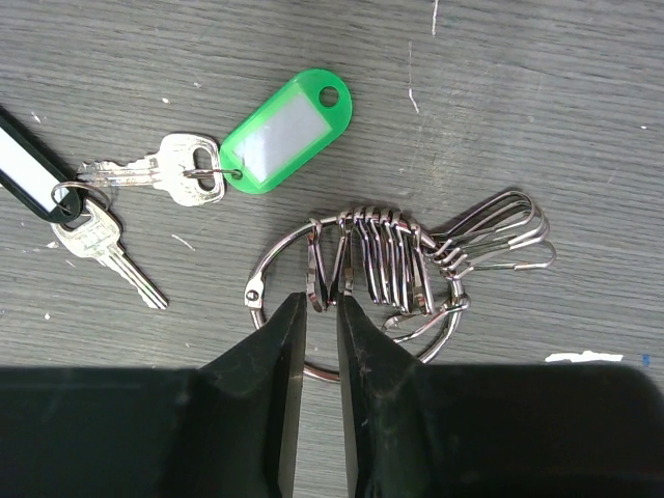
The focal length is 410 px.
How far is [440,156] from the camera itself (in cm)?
13.3

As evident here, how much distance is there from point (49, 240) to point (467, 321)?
0.548 feet

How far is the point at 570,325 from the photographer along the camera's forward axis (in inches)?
6.43

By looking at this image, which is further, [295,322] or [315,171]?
[315,171]

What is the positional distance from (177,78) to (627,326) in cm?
19.0

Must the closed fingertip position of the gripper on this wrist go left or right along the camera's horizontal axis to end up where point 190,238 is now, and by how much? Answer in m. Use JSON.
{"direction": "left", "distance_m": 0.049}

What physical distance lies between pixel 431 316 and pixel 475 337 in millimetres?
23

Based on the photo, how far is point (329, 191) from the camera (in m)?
0.140

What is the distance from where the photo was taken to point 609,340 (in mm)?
166

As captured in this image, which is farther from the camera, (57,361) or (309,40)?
(57,361)

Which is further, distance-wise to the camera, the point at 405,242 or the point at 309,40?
the point at 405,242

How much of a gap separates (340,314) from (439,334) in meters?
0.064

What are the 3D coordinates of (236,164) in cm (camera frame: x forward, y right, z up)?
(13.4, -3.0, 2.9)

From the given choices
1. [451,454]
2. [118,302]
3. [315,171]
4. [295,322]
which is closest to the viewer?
[451,454]

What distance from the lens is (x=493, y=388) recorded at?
0.033 m

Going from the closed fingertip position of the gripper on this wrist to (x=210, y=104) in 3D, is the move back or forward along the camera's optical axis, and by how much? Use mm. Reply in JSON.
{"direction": "back", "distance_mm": 22}

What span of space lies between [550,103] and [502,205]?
3.5cm

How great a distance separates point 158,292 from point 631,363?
0.200 meters

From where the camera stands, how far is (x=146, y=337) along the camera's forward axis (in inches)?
6.96

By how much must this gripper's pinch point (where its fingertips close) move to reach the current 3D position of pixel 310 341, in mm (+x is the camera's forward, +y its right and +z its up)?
(24, -5, -20)

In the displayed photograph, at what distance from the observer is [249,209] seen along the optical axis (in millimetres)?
145

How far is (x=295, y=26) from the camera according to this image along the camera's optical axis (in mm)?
116

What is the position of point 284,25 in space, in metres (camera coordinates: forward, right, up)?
(0.116, -0.012, 0.066)

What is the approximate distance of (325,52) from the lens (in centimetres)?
11.9

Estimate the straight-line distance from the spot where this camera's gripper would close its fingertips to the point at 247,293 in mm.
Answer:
31

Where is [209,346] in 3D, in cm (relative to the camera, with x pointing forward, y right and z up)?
(17.7, -5.1, -4.0)

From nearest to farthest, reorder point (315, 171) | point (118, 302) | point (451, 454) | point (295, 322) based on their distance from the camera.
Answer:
point (451, 454)
point (295, 322)
point (315, 171)
point (118, 302)
